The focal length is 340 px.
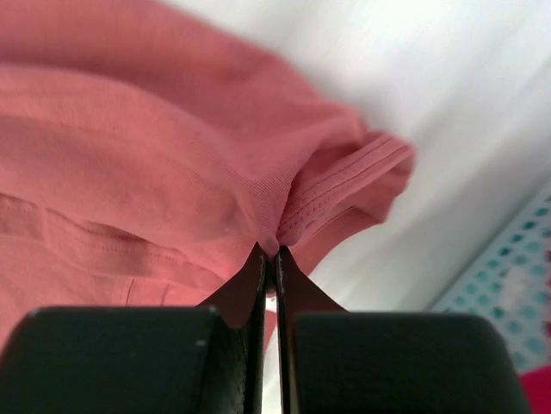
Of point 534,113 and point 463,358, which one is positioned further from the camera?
point 534,113

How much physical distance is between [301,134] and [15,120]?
12.8cm

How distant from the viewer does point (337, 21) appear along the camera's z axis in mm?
157

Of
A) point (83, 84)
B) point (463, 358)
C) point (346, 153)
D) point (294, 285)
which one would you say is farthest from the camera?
point (346, 153)

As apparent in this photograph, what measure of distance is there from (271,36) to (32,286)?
0.18m

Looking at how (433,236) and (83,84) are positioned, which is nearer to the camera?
(83,84)

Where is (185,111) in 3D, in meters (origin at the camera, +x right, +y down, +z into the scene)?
(-0.042, -0.044, 0.155)

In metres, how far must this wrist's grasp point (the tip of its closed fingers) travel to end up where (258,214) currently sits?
0.01

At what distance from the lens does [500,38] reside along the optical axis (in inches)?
6.96

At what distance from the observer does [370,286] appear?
0.742ft

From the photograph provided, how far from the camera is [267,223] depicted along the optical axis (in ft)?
0.49

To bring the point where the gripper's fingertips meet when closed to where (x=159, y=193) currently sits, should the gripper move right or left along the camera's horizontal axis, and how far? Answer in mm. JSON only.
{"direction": "left", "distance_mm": 54}

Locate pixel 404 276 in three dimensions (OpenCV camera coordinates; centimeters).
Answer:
(8.7, 4.7, 22.9)

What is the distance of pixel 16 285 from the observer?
18.3 centimetres

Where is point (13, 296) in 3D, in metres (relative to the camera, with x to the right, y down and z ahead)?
(-0.146, 0.050, 0.185)

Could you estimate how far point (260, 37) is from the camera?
6.04 inches

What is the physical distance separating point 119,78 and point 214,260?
0.336 feet

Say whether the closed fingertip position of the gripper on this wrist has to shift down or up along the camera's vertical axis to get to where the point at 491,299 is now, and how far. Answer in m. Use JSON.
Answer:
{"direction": "down", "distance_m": 0.037}

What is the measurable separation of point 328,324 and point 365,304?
0.21m

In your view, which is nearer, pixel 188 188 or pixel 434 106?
pixel 188 188

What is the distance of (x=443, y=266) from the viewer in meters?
0.23

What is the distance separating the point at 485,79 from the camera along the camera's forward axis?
0.18m

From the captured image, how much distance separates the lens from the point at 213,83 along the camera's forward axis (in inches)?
6.20

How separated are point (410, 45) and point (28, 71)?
0.17m

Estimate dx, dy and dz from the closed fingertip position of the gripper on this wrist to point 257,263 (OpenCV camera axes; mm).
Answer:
(-4, 1, -35)

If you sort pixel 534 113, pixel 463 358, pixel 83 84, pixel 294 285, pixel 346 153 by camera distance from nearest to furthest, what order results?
pixel 463 358, pixel 294 285, pixel 83 84, pixel 346 153, pixel 534 113
